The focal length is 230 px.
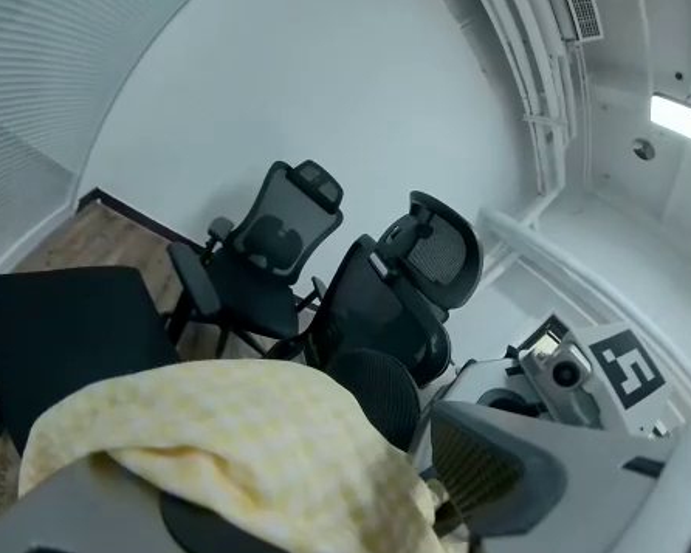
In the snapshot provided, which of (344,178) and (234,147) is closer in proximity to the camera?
(234,147)

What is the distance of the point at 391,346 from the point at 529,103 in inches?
91.54

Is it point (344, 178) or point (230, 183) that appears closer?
point (230, 183)

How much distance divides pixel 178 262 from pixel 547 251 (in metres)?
2.485

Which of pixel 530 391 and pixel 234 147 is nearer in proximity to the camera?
pixel 530 391

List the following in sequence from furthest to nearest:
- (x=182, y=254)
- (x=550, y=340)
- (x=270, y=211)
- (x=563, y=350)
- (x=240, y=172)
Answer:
(x=550, y=340) > (x=240, y=172) > (x=270, y=211) > (x=182, y=254) > (x=563, y=350)

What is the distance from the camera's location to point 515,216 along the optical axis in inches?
96.00

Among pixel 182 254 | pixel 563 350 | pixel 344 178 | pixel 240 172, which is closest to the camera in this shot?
pixel 563 350

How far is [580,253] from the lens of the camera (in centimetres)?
168.0

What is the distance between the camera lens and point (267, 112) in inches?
48.70

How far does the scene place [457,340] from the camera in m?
2.307

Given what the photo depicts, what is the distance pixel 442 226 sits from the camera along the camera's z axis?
47.4 centimetres

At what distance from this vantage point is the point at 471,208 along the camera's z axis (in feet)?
7.247

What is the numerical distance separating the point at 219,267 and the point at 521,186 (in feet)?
10.112

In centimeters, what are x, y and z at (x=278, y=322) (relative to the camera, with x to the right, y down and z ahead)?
(-29.4, 19.9, 99.0)

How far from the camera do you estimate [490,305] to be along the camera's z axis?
2231 mm

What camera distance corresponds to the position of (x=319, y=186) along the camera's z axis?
129.7 centimetres

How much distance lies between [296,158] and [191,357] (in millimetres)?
1331

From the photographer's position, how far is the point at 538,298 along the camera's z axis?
6.387ft

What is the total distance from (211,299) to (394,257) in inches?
19.84

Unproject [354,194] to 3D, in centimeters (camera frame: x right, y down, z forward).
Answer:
(6.0, -62.8, 174.7)

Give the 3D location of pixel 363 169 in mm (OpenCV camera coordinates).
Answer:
(123, -792, 1658)

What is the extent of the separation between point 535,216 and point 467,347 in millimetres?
1530
